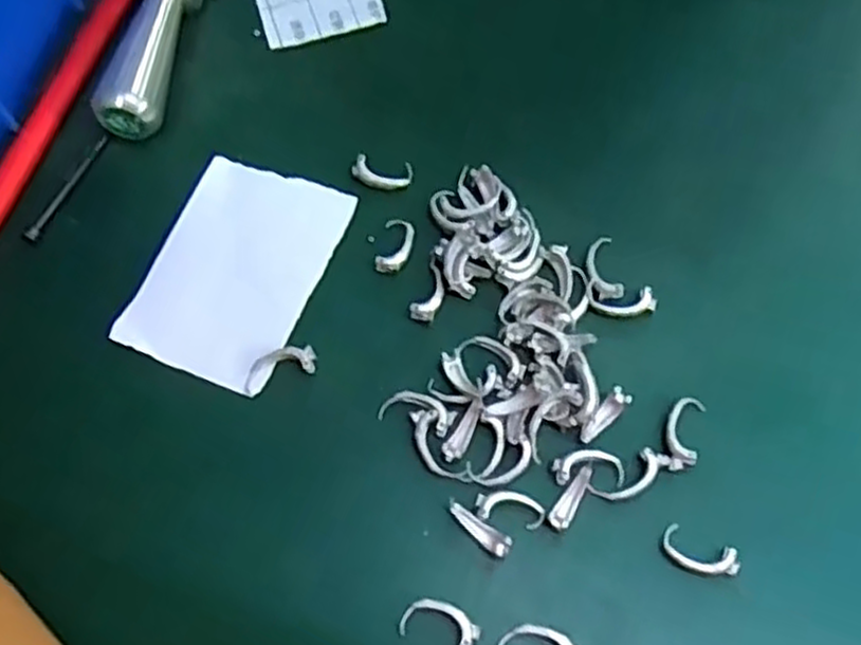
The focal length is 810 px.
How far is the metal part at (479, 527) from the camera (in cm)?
23.2
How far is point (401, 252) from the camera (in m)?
0.266
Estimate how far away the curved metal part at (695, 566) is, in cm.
23.1
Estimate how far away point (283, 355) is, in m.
0.252
